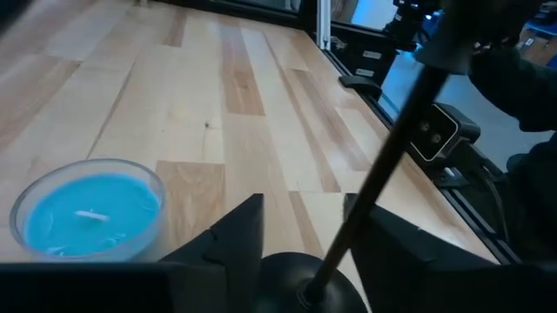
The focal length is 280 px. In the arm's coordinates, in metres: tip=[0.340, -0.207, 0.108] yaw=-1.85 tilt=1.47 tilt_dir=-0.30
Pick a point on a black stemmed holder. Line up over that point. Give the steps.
Black stemmed holder: pixel (298, 270)
Going straight down, the gripper lands at: (273, 292)
Gap right in the picture ≈ 0.013 m
Gap up in the picture ≈ 0.014 m
Picture right, in the arm's axes = (cos(yaw), sin(yaw)) = (cos(-1.85), sin(-1.85)) = (-0.276, -0.961)
Picture up, in the arm's axes = (-sin(yaw), cos(yaw)) = (0.961, -0.276)
Move = gap right × picture right + gap up × picture up = 0.013 × (-0.276, -0.961) + 0.014 × (0.961, -0.276) = (0.010, -0.016) m
Target = tip + move = (0.340, -0.207) + (0.010, -0.016) = (0.350, -0.223) m
Distance to move = √(0.010² + (-0.016)²) = 0.019 m
Lined up before the move (within 0.02 m)? 0.019 < 0.02, so yes
